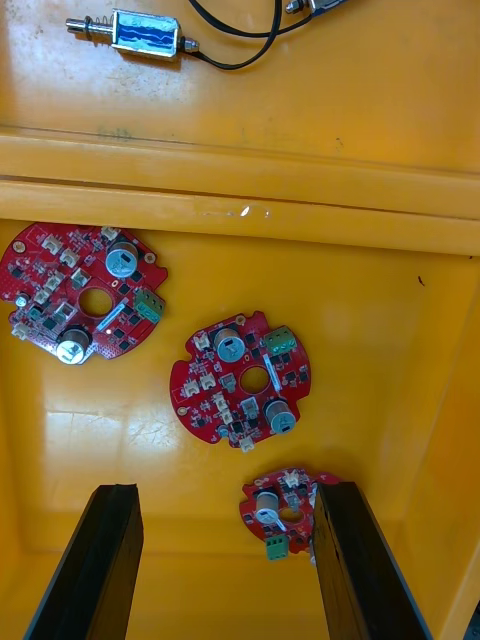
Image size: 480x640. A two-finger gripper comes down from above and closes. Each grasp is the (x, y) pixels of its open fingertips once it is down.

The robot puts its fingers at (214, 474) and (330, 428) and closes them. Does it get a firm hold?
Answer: No

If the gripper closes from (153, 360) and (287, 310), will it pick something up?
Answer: Yes

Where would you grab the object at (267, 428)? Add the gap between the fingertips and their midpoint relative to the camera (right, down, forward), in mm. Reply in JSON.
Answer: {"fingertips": [[160, 364], [298, 325]], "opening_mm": 90, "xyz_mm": [-1, 22, 245]}

